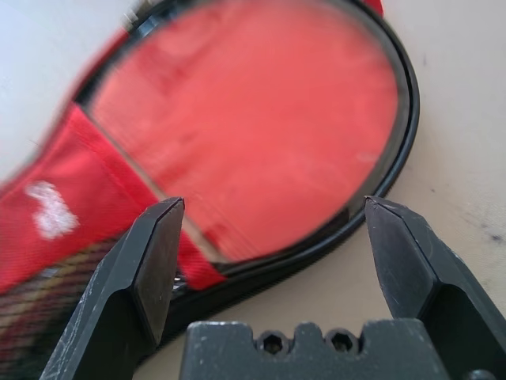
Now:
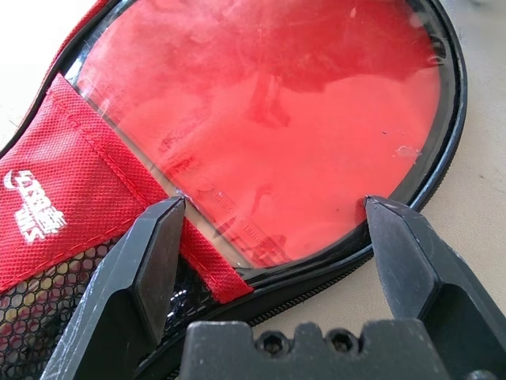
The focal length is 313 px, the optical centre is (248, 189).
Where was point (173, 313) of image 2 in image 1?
hidden
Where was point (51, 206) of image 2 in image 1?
[67, 210]
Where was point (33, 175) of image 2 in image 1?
[54, 185]
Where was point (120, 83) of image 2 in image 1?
[126, 110]
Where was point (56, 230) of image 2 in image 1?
[70, 230]
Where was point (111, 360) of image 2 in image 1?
on the gripper
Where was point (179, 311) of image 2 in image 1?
hidden
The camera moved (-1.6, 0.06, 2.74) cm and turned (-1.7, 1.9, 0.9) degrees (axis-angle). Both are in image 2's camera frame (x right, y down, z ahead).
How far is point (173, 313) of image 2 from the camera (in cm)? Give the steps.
In image 1: hidden, so can't triangulate
Depth by eye ≈ 11.6 cm
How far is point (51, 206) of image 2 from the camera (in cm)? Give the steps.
In image 1: (67, 210)
Lens distortion: small
With the camera's turn undone = (67, 210) rotated by (1.7, -1.9, -0.9) degrees = (53, 204)
Disparity in x = 53 - 51 = 2 px, too small to triangulate
Depth by eye ≈ 12.1 cm
